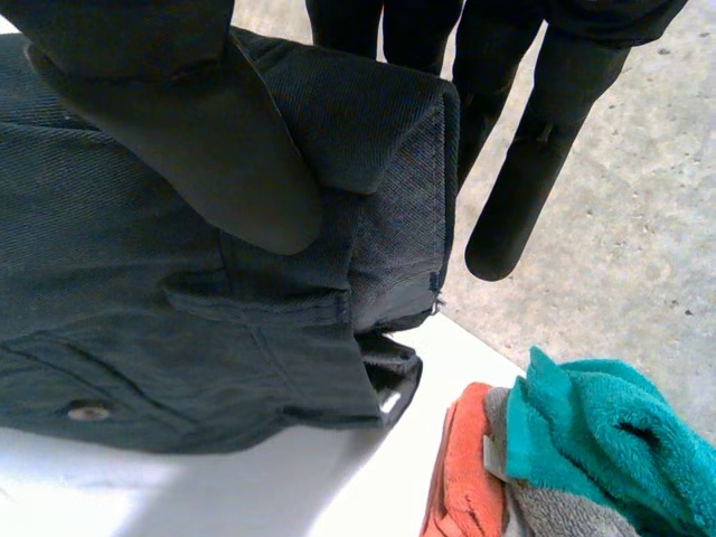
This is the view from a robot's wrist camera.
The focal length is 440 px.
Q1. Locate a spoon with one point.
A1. no spoon visible

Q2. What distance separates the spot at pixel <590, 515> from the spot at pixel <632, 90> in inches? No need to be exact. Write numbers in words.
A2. twenty inches

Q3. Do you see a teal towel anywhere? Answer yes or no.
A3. yes

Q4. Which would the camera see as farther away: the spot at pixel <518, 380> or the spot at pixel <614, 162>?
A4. the spot at pixel <614, 162>

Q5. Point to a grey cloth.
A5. <558, 510>

